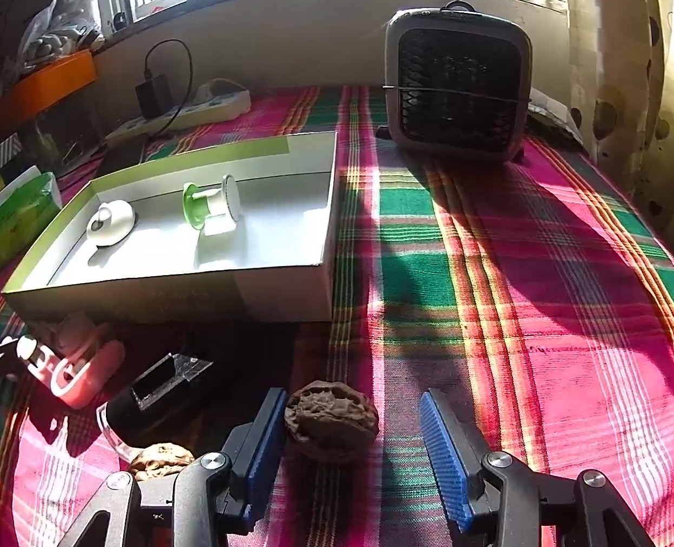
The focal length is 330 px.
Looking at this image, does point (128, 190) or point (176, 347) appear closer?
point (176, 347)

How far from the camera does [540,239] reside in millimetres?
186

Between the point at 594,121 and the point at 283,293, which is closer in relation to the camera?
the point at 283,293

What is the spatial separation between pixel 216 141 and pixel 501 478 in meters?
0.386

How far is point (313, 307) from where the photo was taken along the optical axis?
0.475ft

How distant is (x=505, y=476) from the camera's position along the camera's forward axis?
62 mm

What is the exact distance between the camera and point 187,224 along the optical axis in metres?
0.223

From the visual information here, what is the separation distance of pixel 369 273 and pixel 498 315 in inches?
2.74

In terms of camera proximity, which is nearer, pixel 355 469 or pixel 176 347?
pixel 355 469

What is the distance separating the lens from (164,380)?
0.377ft

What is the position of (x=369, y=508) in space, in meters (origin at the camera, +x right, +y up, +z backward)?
(0.011, -0.080, -0.093)

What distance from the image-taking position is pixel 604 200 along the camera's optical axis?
8.84 inches

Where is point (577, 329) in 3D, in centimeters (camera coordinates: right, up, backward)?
(12.3, -2.5, -13.6)

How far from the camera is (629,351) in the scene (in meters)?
0.122

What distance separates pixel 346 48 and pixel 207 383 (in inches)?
21.27

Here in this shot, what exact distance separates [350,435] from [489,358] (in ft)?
0.243

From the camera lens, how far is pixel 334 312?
15.6cm

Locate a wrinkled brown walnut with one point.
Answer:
(332, 426)
